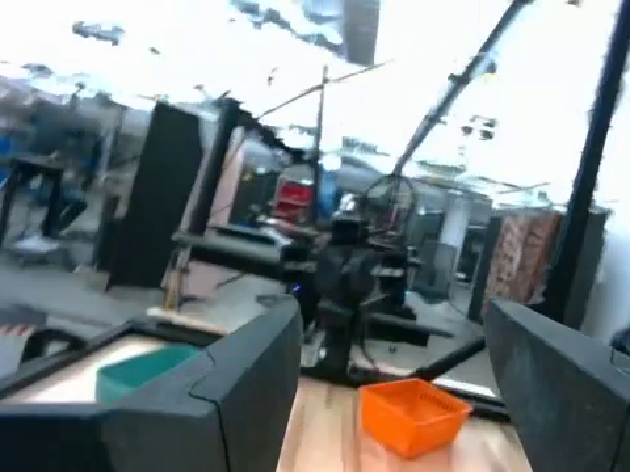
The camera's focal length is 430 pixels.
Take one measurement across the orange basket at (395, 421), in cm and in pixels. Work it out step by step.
Real size ≈ 15.8 cm
Opposite edges: (359, 389), (453, 440)
Size in pixels = √((453 - 359)² + (440 - 389)²) = 107 px
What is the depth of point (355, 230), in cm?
64.3
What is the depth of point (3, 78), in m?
3.866
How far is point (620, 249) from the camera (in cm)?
382.9
